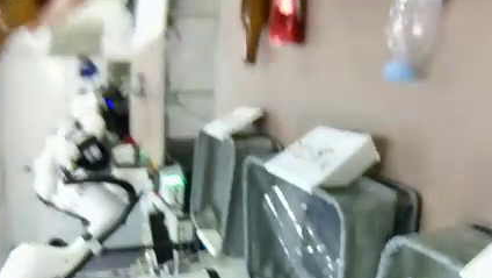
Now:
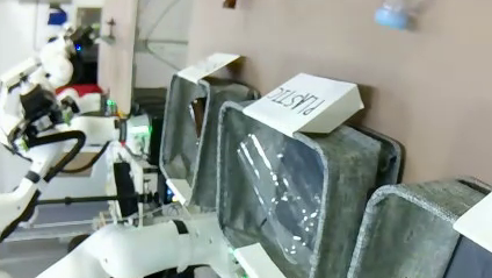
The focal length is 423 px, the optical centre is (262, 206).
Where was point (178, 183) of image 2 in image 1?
[208, 233]
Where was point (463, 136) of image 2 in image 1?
[474, 182]
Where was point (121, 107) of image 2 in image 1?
[154, 159]
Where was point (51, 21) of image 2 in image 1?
[82, 75]
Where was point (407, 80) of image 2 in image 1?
[419, 130]
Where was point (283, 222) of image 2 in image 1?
[309, 270]
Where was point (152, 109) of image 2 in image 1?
[184, 160]
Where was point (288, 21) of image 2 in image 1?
[306, 75]
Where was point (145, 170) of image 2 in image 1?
[180, 219]
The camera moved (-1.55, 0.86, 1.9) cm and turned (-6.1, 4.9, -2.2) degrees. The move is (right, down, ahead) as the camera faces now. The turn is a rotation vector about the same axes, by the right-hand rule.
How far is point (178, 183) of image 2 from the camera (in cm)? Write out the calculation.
Same point in image 1: (208, 233)
Lens distortion: small
With the camera's turn undone = (208, 233) rotated by (6.1, -4.9, 2.2) degrees = (171, 185)
Disparity in x = 171 - 178 = -7 px, too small to triangulate
Depth by eye ≈ 78.2 cm
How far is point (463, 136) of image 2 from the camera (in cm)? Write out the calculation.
Same point in image 1: (474, 182)
Lens distortion: too large to triangulate
Depth by eye ≈ 34.3 cm
